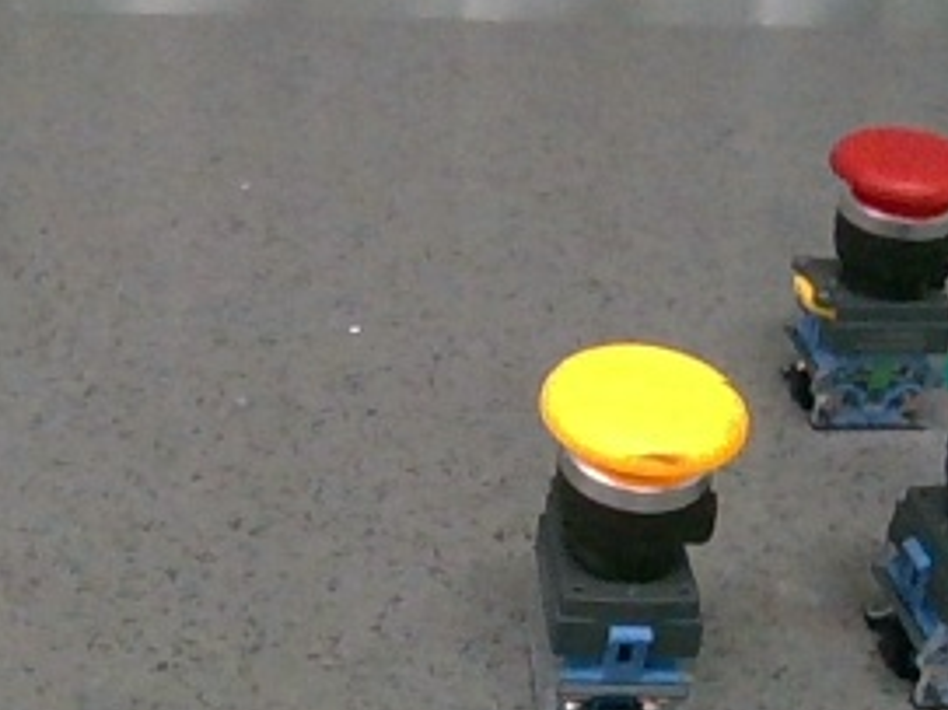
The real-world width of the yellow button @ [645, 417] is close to 3.8cm.
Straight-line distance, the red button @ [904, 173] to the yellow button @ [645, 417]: 13.8cm.
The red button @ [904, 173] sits 34.8cm from the camera.
